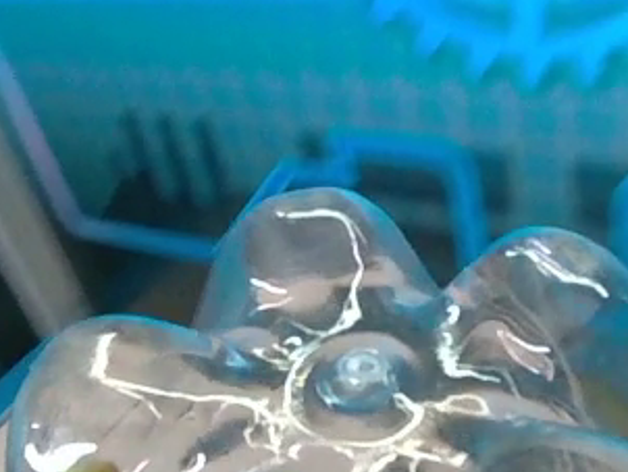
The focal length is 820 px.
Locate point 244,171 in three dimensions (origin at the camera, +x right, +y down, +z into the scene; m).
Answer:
(-0.058, -0.055, 0.690)

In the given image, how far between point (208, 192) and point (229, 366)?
66.6 cm

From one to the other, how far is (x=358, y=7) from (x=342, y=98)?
0.07 m

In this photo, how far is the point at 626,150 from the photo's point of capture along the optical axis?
0.49 meters

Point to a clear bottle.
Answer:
(362,433)

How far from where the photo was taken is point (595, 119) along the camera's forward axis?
0.48 m

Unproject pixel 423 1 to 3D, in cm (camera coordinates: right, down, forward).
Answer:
(6.9, -14.8, 50.4)

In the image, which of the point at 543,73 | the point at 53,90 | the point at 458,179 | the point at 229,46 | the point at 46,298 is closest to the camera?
the point at 543,73

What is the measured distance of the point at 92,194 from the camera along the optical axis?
83.9 centimetres

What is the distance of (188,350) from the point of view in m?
0.07

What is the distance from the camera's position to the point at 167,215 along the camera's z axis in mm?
787

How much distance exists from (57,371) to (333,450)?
2.6cm

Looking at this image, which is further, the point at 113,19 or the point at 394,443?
the point at 113,19

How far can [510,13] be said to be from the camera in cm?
47.7

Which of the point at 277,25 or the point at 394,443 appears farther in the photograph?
the point at 277,25

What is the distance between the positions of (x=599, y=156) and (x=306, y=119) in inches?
8.76

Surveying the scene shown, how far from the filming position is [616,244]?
529mm

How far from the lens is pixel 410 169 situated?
0.59 m
